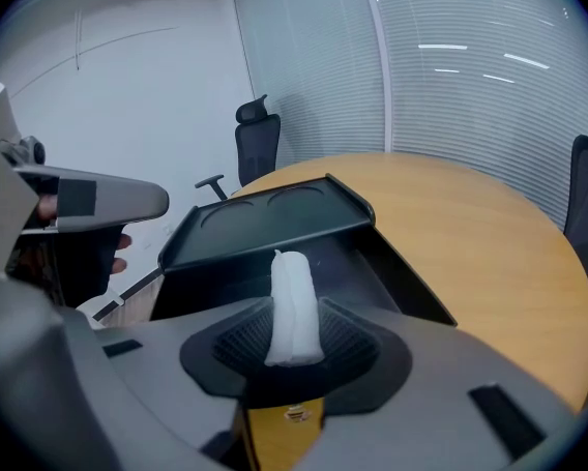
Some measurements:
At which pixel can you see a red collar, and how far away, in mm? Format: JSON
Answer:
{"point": null, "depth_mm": null}
What depth would a depth sensor at the camera report for the spot at pixel (299, 137)? Answer in mm. Format: JSON
Answer:
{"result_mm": 958}
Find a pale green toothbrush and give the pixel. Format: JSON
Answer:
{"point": null}
